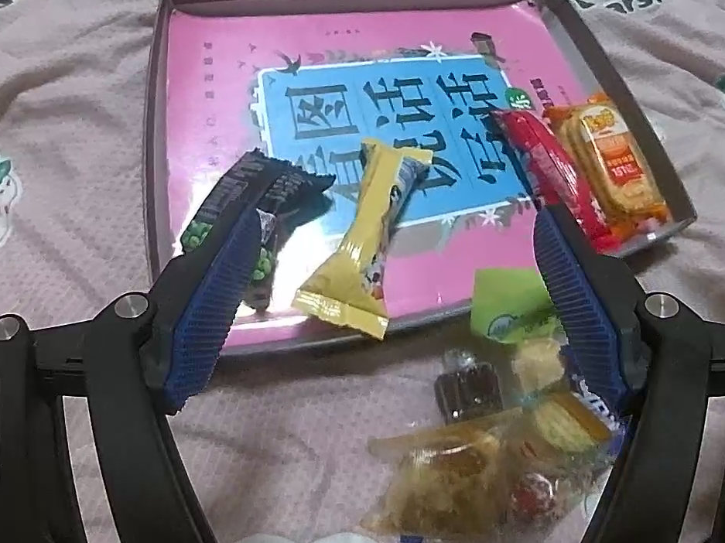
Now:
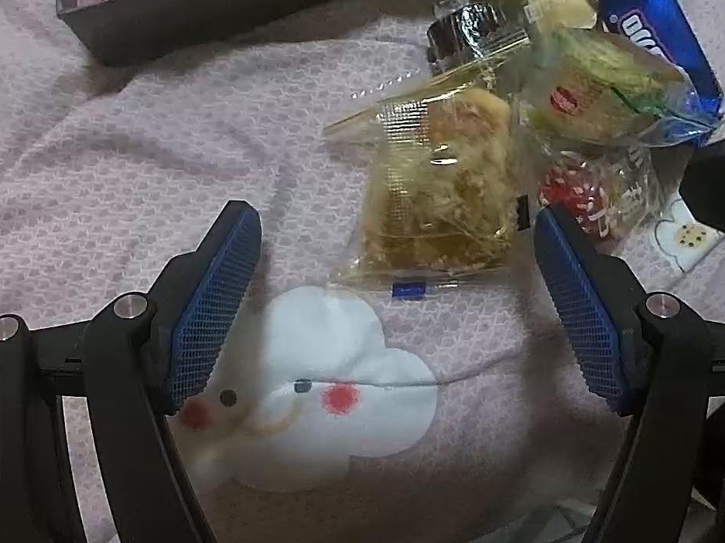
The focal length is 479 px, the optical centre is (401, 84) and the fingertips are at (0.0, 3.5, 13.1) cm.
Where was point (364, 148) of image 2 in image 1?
[387, 454]
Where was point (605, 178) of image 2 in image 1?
[549, 492]
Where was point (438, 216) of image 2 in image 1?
[438, 511]
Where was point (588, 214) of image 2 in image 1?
[545, 511]
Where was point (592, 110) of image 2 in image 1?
[545, 458]
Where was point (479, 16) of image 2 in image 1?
[478, 374]
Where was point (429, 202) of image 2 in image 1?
[434, 500]
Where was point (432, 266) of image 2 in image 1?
[429, 532]
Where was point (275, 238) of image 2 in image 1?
[319, 505]
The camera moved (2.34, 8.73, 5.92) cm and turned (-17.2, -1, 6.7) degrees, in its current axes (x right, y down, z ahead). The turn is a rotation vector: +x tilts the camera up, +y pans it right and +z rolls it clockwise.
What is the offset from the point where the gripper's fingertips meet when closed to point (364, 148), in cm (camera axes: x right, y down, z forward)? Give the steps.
Match in image 1: (387, 454)
Lens distortion: too large to triangulate
Depth ≈ 14.8 cm
Right of the camera = (x - centre x) · depth / focal length = (364 - 401) · 14.8 / 479 = -1.1 cm
Down from the camera = (y - centre y) · depth / focal length = (148 - 84) · 14.8 / 479 = 2.0 cm
Offset = (right, down, depth) - fingertips = (-1.1, 2.0, 14.8) - (0.0, 3.5, 13.1) = (-1.1, -1.5, 1.7) cm
Between the fingers? no
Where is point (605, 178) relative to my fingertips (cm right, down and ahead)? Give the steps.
Match in image 1: (549, 492)
Lens distortion: too large to triangulate
Depth ≈ 12.1 cm
Right of the camera ≈ 5.6 cm
Down from the camera ≈ 2.6 cm
Offset = (right, down, depth) - fingertips = (5.6, 2.6, 12.1) - (0.0, 3.5, 13.1) = (5.6, -0.9, -1.0) cm
Between the fingers? no
